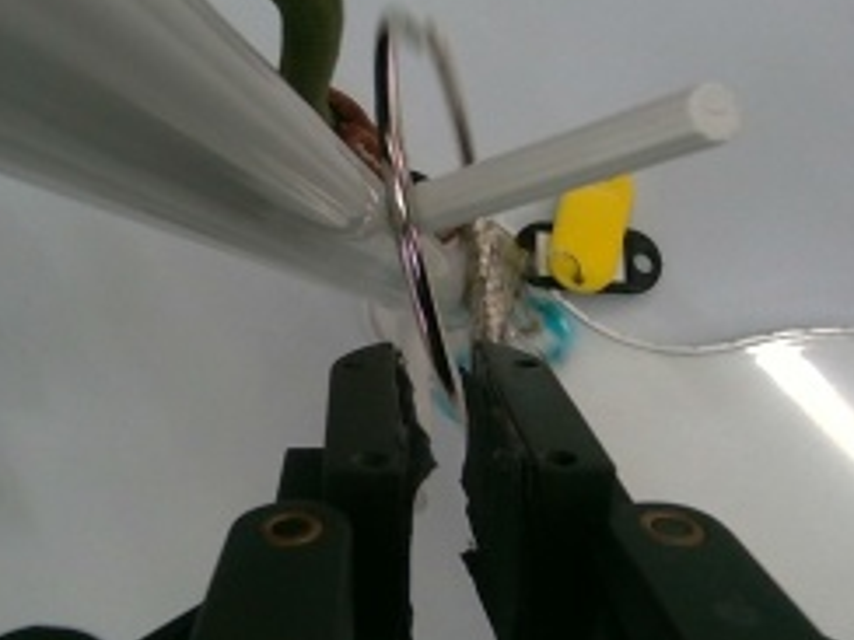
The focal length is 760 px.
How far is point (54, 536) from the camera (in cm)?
29.9
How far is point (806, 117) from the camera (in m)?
0.227
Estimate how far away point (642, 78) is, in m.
0.240
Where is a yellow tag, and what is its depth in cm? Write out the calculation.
Location: (586, 250)
Edges: (553, 224), (622, 237)
Size in pixels = √((622 - 553)² + (237 - 224)²) = 70 px
Actual size ≈ 2.0 cm
Depth = focal length × actual size / size in pixels = 760 × 2.0 / 70 = 21.7 cm
